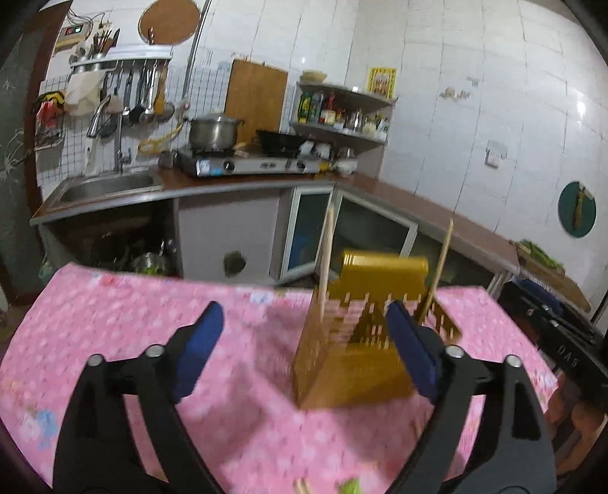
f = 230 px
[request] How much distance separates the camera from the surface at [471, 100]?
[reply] 104.7 cm.
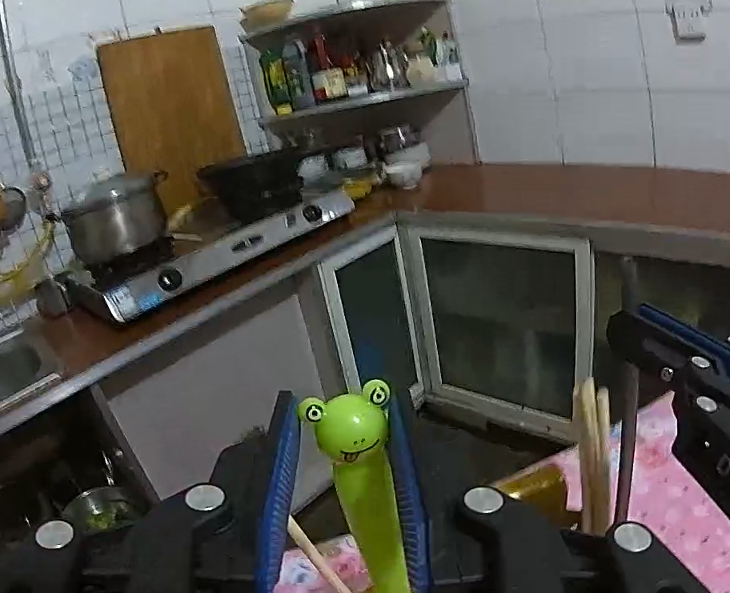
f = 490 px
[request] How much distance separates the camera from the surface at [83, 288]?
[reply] 100.4 cm.
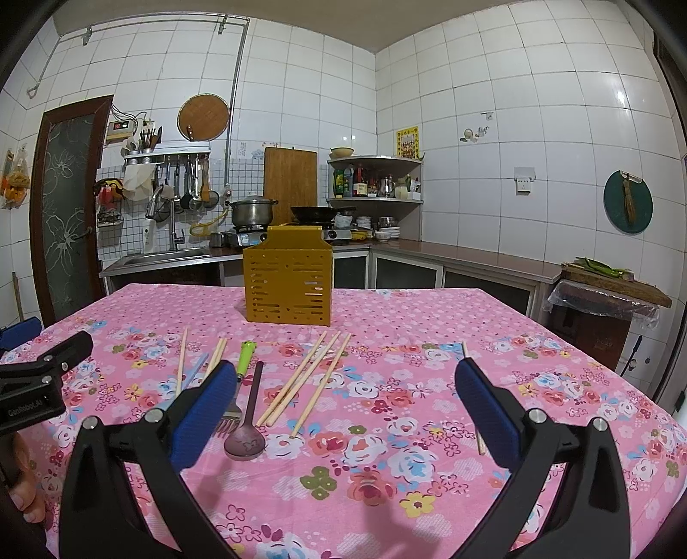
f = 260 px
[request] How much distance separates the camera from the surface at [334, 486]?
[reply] 15.5 cm.
